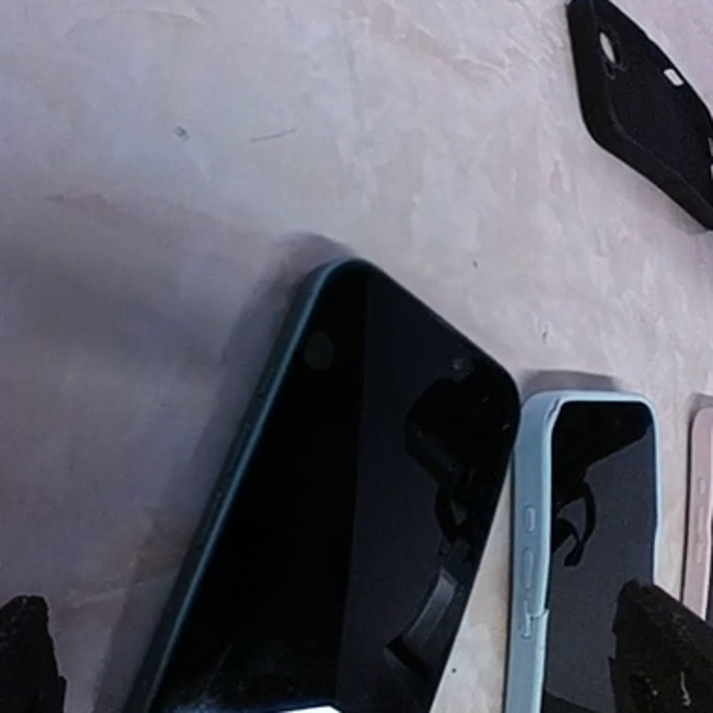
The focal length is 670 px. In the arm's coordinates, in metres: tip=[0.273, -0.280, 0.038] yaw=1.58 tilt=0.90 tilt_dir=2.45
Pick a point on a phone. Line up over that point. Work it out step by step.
Phone: at (313, 616)
Going straight down, the gripper lands at: (241, 603)
Gap right in the image ≈ 0.017 m
Gap up in the image ≈ -0.005 m
Image right, in the arm's axes = (cos(yaw), sin(yaw)) = (cos(1.58), sin(1.58)) = (-0.009, 1.000)
Image up, in the arm's axes = (-sin(yaw), cos(yaw)) = (-1.000, -0.009)
Move = gap right · image right + gap up · image up = 0.017 · (-0.009, 1.000) + (-0.005) · (-1.000, -0.009) = (0.005, 0.017) m
New position = tip + move = (0.273, -0.280) + (0.005, 0.017) = (0.278, -0.263) m
Distance to move = √(0.005² + 0.017²) = 0.018 m
Lined up before moving (within 0.02 m)? 0.018 < 0.02, so yes
